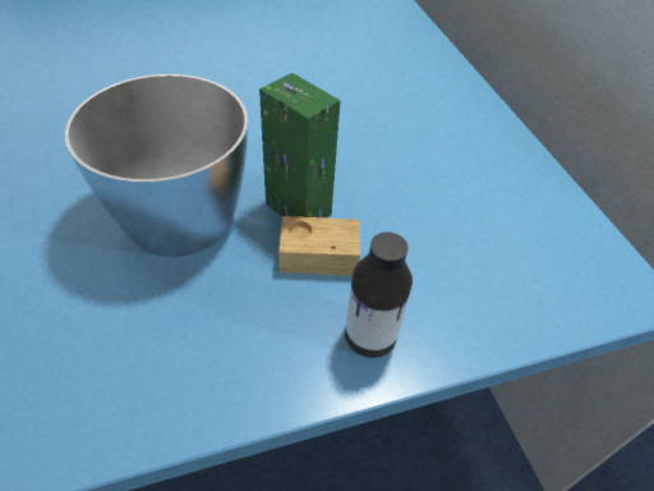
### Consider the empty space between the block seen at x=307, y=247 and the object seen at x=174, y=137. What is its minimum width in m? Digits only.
0.052

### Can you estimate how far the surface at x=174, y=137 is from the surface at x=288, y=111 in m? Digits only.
0.182

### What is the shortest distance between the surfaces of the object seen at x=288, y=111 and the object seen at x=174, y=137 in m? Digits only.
0.014

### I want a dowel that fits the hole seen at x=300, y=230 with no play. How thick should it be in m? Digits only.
0.026

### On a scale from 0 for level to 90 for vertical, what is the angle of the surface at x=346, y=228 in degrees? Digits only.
0

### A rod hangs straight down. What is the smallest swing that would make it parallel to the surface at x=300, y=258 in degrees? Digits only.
2

